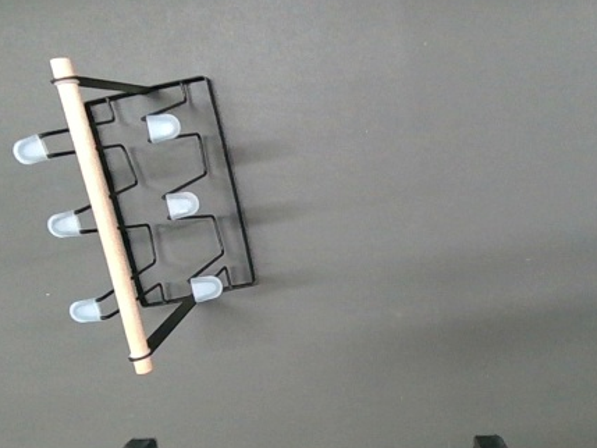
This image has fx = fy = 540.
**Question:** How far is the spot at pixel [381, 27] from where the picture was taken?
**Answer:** The depth is 22.1 in.

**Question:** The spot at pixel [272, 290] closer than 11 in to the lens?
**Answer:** no

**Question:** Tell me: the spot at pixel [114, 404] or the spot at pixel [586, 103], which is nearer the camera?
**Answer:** The spot at pixel [586, 103] is nearer the lens.

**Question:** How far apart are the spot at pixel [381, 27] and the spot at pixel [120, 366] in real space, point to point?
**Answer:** roughly 18.9 in

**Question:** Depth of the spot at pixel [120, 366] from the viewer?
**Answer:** Looks like 25.4 in.

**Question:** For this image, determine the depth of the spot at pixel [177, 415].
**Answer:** 25.5 in or so.

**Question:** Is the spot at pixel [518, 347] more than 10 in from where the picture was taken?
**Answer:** yes

